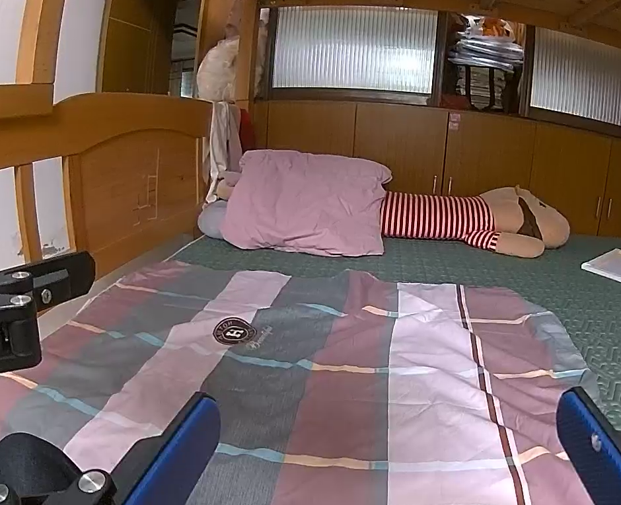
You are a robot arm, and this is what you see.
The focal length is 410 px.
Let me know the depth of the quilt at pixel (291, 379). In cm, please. Approx. 59 cm.
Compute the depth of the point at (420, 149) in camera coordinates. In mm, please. Approx. 1610 mm.
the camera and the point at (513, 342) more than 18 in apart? Yep.
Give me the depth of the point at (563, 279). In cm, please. Approx. 98 cm.
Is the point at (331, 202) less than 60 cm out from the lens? Nope.
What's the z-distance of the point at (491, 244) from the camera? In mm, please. Approx. 1224 mm.
